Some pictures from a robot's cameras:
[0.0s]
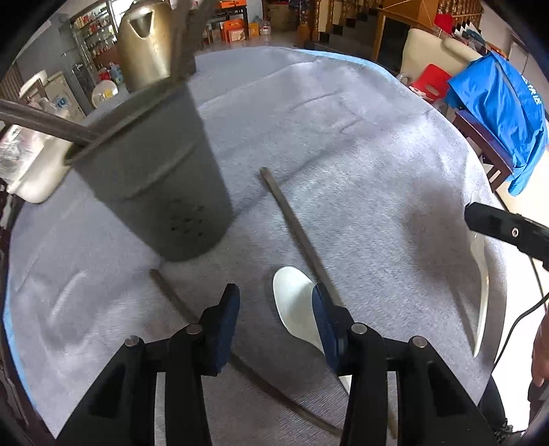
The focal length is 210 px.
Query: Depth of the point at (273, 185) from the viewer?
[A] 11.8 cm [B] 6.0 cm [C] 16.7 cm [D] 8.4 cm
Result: C
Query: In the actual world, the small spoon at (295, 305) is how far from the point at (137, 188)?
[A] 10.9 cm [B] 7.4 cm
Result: A
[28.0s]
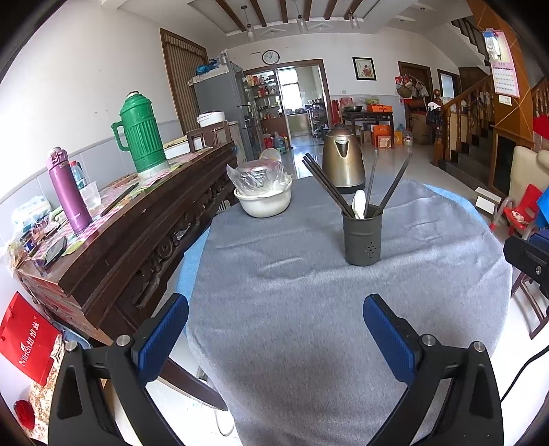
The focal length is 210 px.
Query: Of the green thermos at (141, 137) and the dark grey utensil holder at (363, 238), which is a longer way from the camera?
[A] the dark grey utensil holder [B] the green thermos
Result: B
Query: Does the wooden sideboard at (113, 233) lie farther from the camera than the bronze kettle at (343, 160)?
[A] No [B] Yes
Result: A
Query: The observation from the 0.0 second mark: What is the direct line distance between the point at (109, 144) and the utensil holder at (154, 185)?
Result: 3.2 cm
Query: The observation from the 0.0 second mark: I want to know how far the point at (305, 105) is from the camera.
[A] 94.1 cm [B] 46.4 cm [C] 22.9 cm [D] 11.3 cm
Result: C
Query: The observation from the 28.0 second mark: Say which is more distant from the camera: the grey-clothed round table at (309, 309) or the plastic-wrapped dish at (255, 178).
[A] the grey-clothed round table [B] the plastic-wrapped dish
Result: B
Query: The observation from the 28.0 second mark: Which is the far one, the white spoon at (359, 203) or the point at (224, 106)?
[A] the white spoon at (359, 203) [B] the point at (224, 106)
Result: B
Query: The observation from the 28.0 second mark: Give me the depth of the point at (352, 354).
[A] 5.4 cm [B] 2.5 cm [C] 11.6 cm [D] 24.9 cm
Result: D
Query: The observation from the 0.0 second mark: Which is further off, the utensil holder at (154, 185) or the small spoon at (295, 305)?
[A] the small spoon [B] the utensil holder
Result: A
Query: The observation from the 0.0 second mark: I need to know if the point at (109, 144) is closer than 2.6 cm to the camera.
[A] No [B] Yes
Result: A
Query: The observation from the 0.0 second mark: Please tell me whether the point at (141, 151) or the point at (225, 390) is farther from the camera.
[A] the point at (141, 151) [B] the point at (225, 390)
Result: B
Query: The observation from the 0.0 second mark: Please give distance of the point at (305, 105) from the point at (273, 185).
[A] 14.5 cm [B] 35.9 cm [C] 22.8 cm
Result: A
